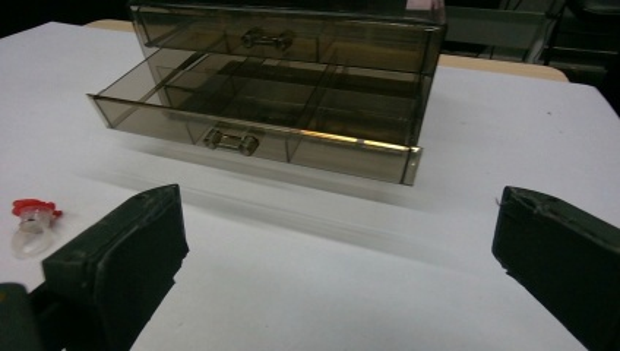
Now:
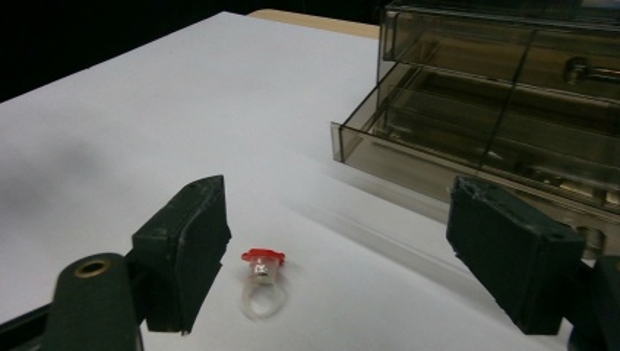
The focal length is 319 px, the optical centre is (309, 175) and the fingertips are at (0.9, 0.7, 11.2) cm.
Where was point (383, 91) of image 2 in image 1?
[153, 70]
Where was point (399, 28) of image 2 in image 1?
[147, 20]
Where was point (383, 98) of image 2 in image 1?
[162, 78]
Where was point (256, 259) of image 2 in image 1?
[25, 211]
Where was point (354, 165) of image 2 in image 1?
[129, 130]
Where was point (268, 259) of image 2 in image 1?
[38, 209]
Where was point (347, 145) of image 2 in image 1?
[111, 112]
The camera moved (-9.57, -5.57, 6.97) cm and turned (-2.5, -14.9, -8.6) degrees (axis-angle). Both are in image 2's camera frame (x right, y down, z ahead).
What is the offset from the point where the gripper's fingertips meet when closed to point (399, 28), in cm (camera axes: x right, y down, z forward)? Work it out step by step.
Match in image 1: (147, 20)
Lens distortion: small
Corrected for the turn = (147, 20) rotated by (2.5, 14.9, 8.6) degrees = (262, 1)
Parallax in x = 262 - 399 = -137 px
Pixels from centre = 262 - 309 = -47 px
Depth = (focal length * move right - pixels from centre * move ahead) / parallax = (319 * (-9.57) - (-47) * 6.97) / (-137) = (-3052.83 - (-327.59)) / (-137) = -2725.24 / (-137) = 19.9 cm
Right of the camera = (x - centre x) * depth / focal length = (399 - 309) * 19.9 / 319 = 5.6 cm
Down from the camera = (y - centre y) * depth / focal length = (28 - 175) * 19.9 / 319 = -9.2 cm
From the fingertips = (right, down, depth) - fingertips = (5.6, -9.2, 19.9) - (0.9, 0.7, 11.2) = (4.7, -9.9, 8.7) cm
Would closing now pinch that exact spot? no
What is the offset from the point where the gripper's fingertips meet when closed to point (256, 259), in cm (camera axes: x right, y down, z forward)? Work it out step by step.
Match in image 1: (25, 211)
Lens distortion: small
Corrected for the turn = (25, 211) rotated by (2.5, 14.9, 8.6) degrees = (147, 162)
Parallax in x = 147 - 256 = -109 px
Pixels from centre = 147 - 309 = -162 px
Depth = (focal length * move right - pixels from centre * move ahead) / parallax = (319 * (-9.57) - (-162) * 6.97) / (-109) = (-3052.83 - (-1129.14)) / (-109) = -1923.69 / (-109) = 17.6 cm
Right of the camera = (x - centre x) * depth / focal length = (256 - 309) * 17.6 / 319 = -2.9 cm
Down from the camera = (y - centre y) * depth / focal length = (259 - 175) * 17.6 / 319 = 4.6 cm
From the fingertips = (right, down, depth) - fingertips = (-2.9, 4.6, 17.6) - (0.9, 0.7, 11.2) = (-3.8, 3.9, 6.4) cm
Would closing now pinch that exact spot? no
